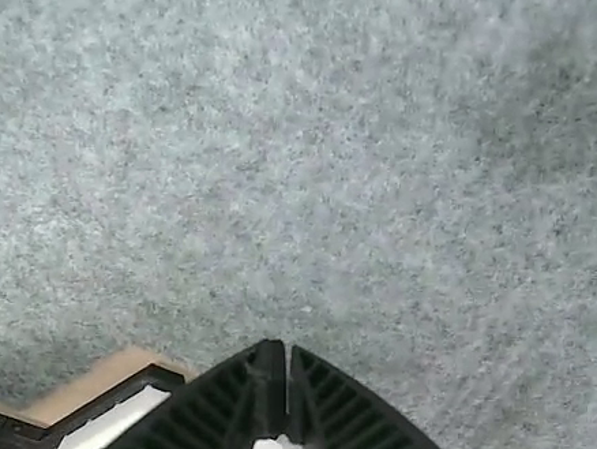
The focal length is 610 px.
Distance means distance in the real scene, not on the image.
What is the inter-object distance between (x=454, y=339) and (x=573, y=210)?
6.0 cm

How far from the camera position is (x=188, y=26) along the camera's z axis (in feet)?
0.598

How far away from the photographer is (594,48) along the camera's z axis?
17.5 cm

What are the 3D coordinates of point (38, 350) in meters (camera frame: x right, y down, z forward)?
(-0.098, 0.047, 0.235)

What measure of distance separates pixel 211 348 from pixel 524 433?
126 mm

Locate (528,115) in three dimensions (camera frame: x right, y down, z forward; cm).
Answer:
(6.9, -3.3, 18.5)

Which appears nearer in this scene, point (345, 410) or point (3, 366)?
point (345, 410)

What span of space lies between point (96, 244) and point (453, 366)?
0.135 meters

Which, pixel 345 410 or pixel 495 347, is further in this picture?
pixel 495 347

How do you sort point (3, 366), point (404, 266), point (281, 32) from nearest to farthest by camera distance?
point (281, 32)
point (404, 266)
point (3, 366)

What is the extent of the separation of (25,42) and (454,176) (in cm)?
13.5

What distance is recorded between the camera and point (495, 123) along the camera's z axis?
18.6 centimetres

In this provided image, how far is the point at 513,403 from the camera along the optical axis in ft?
0.750

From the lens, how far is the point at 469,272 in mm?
207

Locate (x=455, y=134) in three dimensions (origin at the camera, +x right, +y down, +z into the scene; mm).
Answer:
(48, -28, 189)

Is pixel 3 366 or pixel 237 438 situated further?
pixel 3 366

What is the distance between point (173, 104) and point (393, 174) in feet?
0.233

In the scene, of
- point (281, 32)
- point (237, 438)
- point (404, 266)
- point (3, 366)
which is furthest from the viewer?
point (3, 366)

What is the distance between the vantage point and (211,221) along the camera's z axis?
0.207 metres

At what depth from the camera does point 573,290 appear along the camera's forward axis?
20.8 centimetres

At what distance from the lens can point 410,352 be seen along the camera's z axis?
22.1cm

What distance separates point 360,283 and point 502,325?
0.054 m

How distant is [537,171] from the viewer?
0.191m
